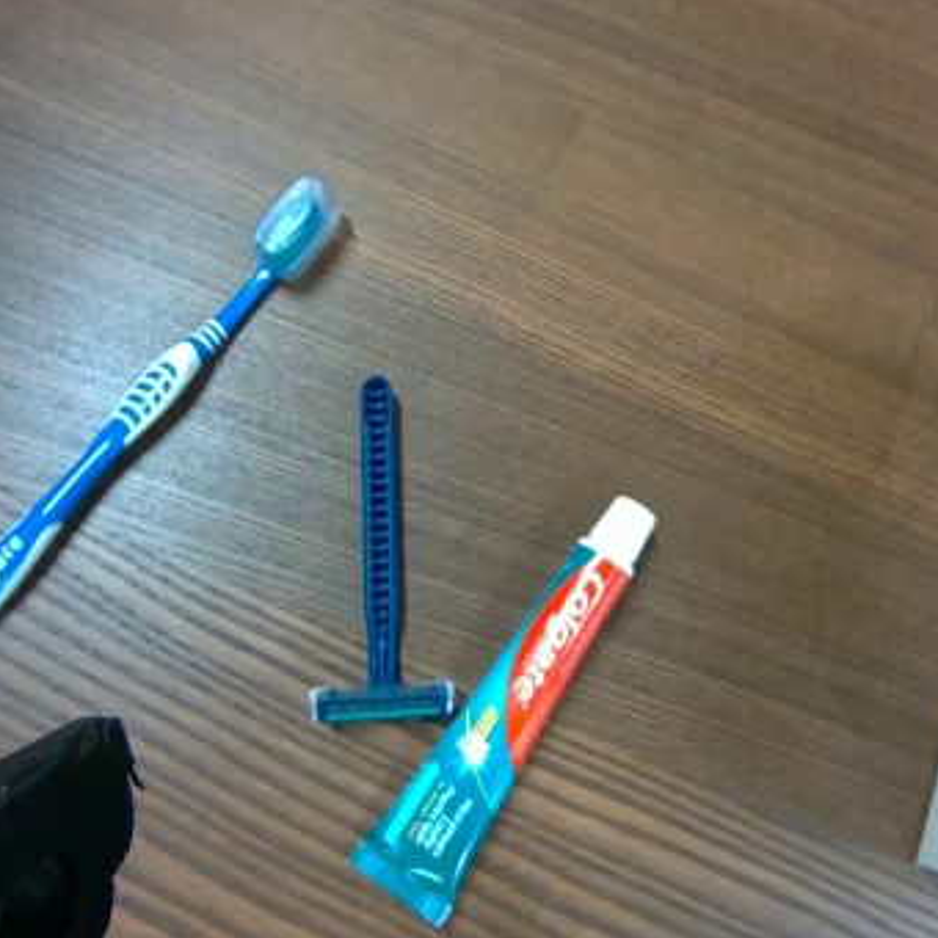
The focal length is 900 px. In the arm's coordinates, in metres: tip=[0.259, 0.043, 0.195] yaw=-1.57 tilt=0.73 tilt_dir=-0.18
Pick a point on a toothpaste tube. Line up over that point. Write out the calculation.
Toothpaste tube: pixel (415, 853)
Where the gripper would land: (458, 712)
Gap right in the picture ≈ -0.011 m
Gap up in the picture ≈ -0.041 m
Picture right, in the arm's axes = (cos(yaw), sin(yaw)) = (cos(-1.57), sin(-1.57)) = (0.001, -1.000)
Picture up, in the arm's axes = (-sin(yaw), cos(yaw)) = (1.000, 0.001)
Move = gap right × picture right + gap up × picture up = -0.011 × (0.001, -1.000) + (-0.041) × (1.000, 0.001) = (-0.041, 0.011) m
Goal = tip + move = (0.259, 0.043) + (-0.041, 0.011) = (0.218, 0.054) m
Distance to move = √((-0.041)² + 0.011²) = 0.042 m
Already lined up (within 0.02 m)? 0.042 ≥ 0.02, so no
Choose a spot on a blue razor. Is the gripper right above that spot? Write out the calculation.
Blue razor: pixel (390, 702)
Where the gripper would land: (458, 712)
Gap right in the picture ≈ -0.021 m
Gap up in the picture ≈ 0.003 m
Picture right, in the arm's axes = (cos(yaw), sin(yaw)) = (cos(-1.57), sin(-1.57)) = (0.001, -1.000)
Picture up, in the arm's axes = (-sin(yaw), cos(yaw)) = (1.000, 0.001)
Move = gap right × picture right + gap up × picture up = -0.021 × (0.001, -1.000) + 0.003 × (1.000, 0.001) = (0.003, 0.021) m
Goal = tip + move = (0.259, 0.043) + (0.003, 0.021) = (0.262, 0.064) m
Distance to move = √(0.003² + 0.021²) = 0.021 m
Lined up (within 0.02 m)? 0.021 ≥ 0.02, so no
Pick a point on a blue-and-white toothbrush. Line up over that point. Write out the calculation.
Blue-and-white toothbrush: pixel (299, 224)
Where the gripper would land: (458, 712)
Gap right in the picture ≈ -0.061 m
Gap up in the picture ≈ 0.159 m
Picture right, in the arm's axes = (cos(yaw), sin(yaw)) = (cos(-1.57), sin(-1.57)) = (0.001, -1.000)
Picture up, in the arm's axes = (-sin(yaw), cos(yaw)) = (1.000, 0.001)
Move = gap right × picture right + gap up × picture up = -0.061 × (0.001, -1.000) + 0.159 × (1.000, 0.001) = (0.159, 0.061) m
Goal = tip + move = (0.259, 0.043) + (0.159, 0.061) = (0.418, 0.104) m
Distance to move = √(0.159² + 0.061²) = 0.170 m
Already lined up (within 0.02 m)? 0.170 ≥ 0.02, so no
